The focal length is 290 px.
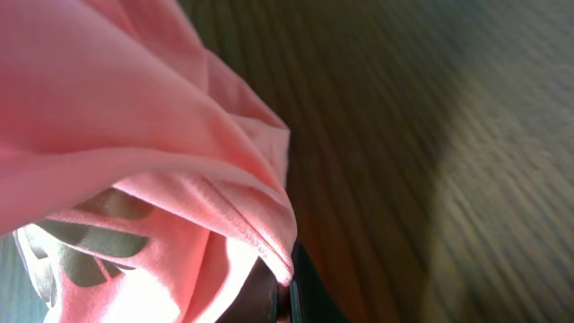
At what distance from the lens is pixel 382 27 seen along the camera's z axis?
0.558 ft

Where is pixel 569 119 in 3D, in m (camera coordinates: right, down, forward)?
(0.126, -0.018, 0.128)

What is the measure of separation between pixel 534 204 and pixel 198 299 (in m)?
0.150

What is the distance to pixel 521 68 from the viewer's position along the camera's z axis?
5.54 inches

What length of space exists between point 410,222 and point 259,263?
8.2cm

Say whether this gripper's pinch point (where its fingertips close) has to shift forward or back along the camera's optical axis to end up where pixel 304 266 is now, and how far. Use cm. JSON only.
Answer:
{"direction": "back", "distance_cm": 1.9}

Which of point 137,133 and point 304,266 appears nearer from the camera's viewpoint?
point 304,266

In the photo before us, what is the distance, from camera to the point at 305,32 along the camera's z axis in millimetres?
183

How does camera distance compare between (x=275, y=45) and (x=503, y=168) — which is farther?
(x=275, y=45)

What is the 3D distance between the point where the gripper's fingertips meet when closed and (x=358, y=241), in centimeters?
5.1

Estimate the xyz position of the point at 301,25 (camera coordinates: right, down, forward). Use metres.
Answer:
(0.011, -0.086, 0.186)

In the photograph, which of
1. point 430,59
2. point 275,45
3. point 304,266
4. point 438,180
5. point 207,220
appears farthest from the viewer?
point 275,45

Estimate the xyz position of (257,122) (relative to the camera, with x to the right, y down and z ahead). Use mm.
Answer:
(-14, -20, 157)

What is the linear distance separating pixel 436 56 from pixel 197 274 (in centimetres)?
16.3

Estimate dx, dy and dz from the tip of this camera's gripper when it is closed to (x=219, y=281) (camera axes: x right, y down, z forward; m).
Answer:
(-0.028, 0.017, 0.030)

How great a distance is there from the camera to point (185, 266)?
5.07 inches

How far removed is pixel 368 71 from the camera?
162 millimetres

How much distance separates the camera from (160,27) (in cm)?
16.1

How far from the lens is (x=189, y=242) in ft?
0.418

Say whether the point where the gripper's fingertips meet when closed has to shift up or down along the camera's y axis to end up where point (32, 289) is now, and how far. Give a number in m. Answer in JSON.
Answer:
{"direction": "down", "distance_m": 0.041}

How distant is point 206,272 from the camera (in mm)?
128

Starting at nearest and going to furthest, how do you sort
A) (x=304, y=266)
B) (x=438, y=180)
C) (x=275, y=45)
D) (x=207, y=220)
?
(x=304, y=266)
(x=207, y=220)
(x=438, y=180)
(x=275, y=45)

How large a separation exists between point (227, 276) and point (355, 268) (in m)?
0.056

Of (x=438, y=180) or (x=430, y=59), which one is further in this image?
(x=430, y=59)

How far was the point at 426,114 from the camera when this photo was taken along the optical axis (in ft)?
0.476

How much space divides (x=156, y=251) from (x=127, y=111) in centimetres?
6.2

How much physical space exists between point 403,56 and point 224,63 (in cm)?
11.0
